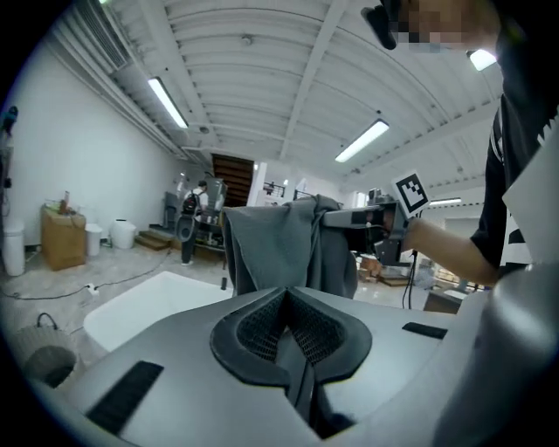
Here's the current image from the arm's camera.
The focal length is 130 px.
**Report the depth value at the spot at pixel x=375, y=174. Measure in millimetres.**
roughly 2892 millimetres

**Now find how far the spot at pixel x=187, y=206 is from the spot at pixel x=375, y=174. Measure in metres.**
roughly 4.276 metres

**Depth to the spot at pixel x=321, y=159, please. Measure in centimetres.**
roughly 296.7 centimetres

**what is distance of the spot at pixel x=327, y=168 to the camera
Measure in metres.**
roughly 3.319 metres

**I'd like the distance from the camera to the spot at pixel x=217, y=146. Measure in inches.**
roughly 114.0 inches

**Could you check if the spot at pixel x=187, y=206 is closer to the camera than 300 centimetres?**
yes

